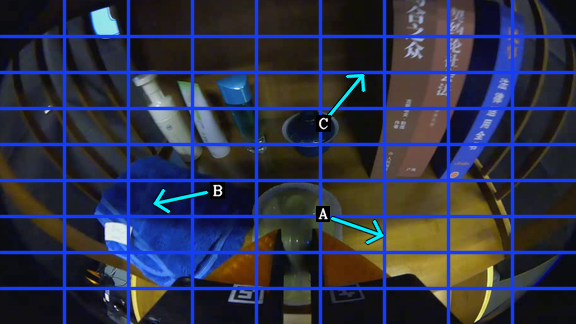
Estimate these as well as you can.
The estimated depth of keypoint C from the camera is 29.1 centimeters.
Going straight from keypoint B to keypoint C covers 35.5 centimeters.
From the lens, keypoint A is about 20.2 centimeters away.
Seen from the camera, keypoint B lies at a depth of 19.6 centimeters.
